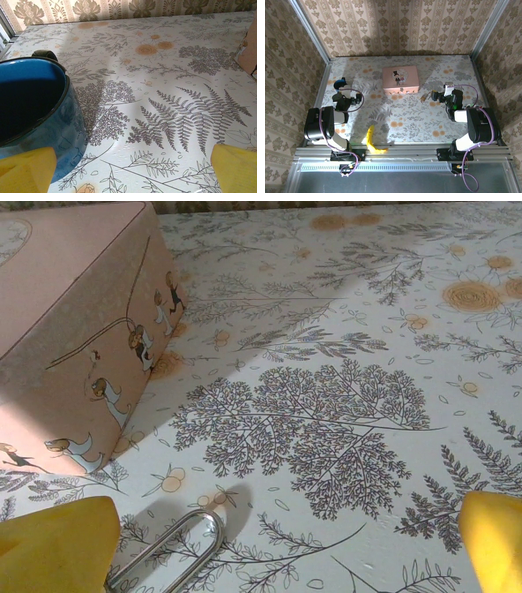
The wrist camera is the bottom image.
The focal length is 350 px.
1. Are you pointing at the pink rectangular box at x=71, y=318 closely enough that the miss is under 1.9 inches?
no
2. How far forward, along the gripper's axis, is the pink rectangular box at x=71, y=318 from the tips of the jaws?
4.1 inches
